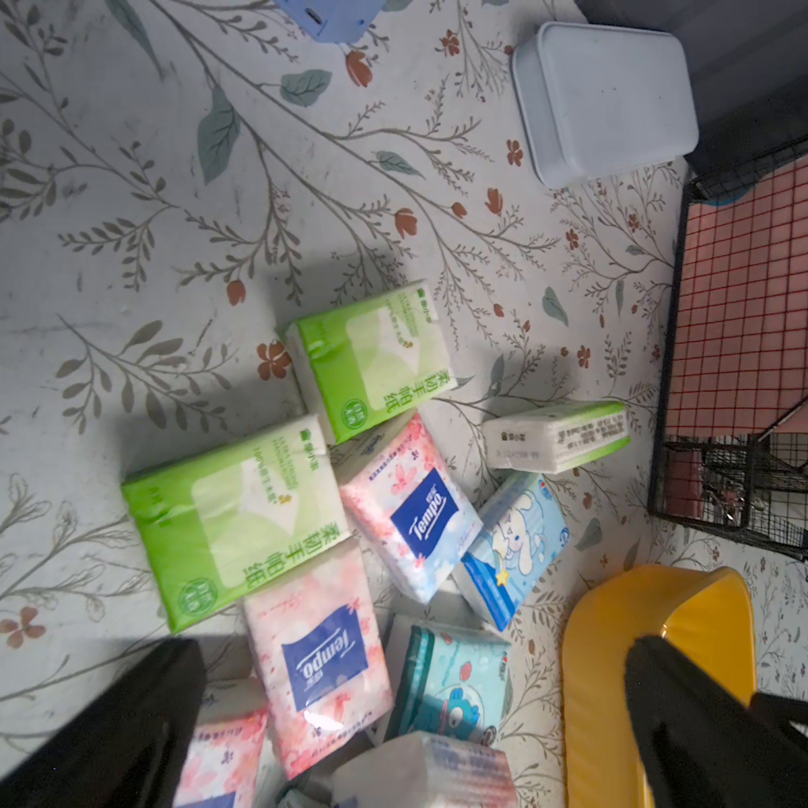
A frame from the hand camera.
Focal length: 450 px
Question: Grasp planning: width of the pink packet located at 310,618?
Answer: 5.1 cm

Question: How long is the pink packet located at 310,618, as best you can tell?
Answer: 7.4 cm

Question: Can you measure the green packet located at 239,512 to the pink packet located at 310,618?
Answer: 5.1 cm

